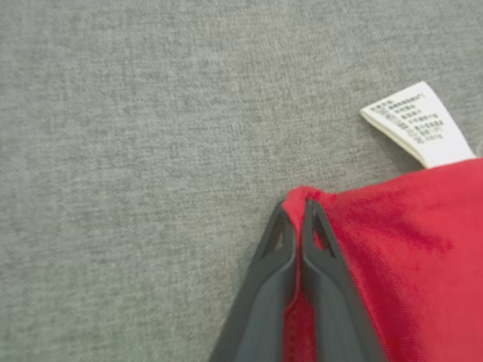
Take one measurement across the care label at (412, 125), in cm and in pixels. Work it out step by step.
Real span ~ 2.7 cm
Edges: (392, 94), (438, 165)
Span in pixels = sqrt((438 - 392)**2 + (165 - 94)**2) = 85 px
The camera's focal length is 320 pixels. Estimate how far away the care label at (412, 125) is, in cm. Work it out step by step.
Depth = focal length * real span / span in pixels = 320 * 2.7 / 85 = 10.2 cm
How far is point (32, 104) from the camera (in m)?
0.093
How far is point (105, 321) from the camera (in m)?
0.079
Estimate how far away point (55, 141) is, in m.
0.090
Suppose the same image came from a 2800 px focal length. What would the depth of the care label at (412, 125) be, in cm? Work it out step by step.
Depth = focal length * real span / span in pixels = 2800 * 2.7 / 85 = 88.9 cm
